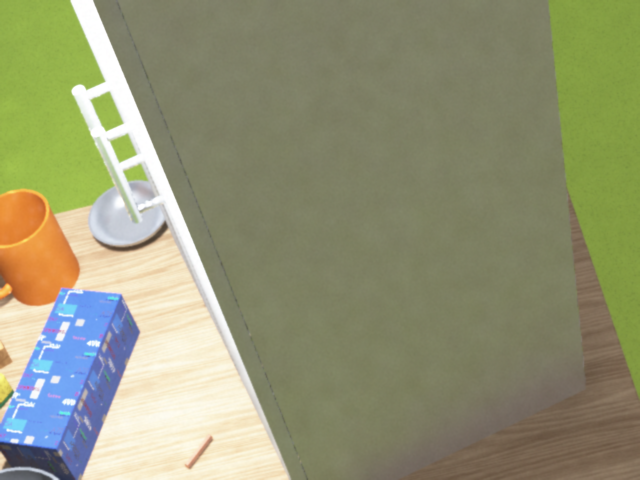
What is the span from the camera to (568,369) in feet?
4.595

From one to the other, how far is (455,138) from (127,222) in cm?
68.6

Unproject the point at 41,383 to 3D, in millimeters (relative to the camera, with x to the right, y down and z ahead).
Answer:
(-290, 150, 1487)

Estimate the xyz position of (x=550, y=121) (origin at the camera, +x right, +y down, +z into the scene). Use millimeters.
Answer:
(184, -95, 1141)

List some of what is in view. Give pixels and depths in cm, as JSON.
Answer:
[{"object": "box", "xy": [69, 383], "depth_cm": 147.9}]

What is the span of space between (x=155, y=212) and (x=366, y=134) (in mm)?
679

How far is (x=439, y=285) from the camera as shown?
1.229 meters

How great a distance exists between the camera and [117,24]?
0.922 m

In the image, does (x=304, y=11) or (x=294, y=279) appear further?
(x=294, y=279)

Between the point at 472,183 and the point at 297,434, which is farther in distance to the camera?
the point at 297,434

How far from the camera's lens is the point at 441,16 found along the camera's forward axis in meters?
1.019

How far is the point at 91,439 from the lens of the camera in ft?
4.931

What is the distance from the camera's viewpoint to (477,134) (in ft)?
3.668

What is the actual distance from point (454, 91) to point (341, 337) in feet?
0.851

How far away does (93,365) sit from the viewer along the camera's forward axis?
149.4cm

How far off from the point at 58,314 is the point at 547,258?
563 mm

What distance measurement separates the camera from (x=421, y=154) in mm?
1108
